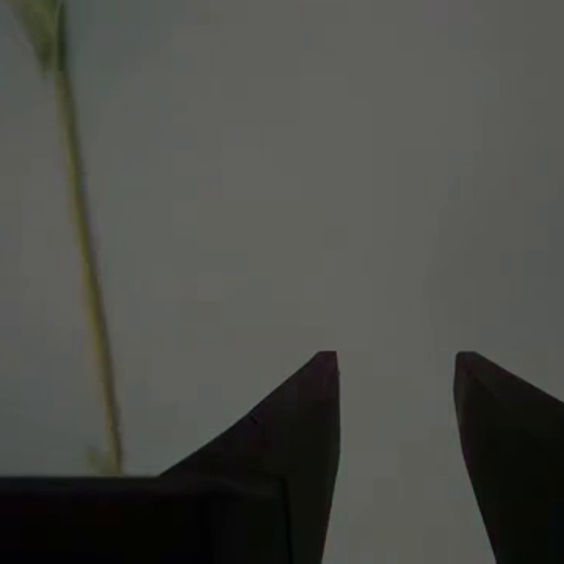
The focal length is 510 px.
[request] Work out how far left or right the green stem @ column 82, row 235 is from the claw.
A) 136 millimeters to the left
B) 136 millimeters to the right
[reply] A
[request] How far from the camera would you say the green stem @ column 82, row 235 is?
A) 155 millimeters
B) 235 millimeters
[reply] B
